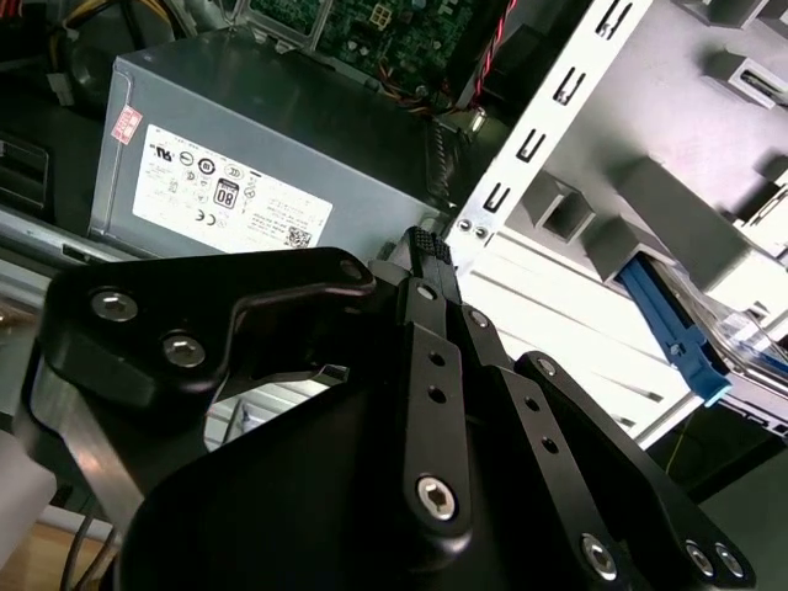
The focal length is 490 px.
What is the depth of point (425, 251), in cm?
15.3
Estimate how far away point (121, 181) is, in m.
0.20
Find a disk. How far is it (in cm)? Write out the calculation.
Position in the image: (671, 323)
Edge pixels: (657, 343), (689, 318)
Size in pixels = sqrt((689 - 657)**2 + (343 - 318)**2) = 41 px
True size ~ 2.2 cm
Depth = focal length * true size / size in pixels = 490 * 2.2 / 41 = 26.3 cm
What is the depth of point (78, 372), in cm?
6.9
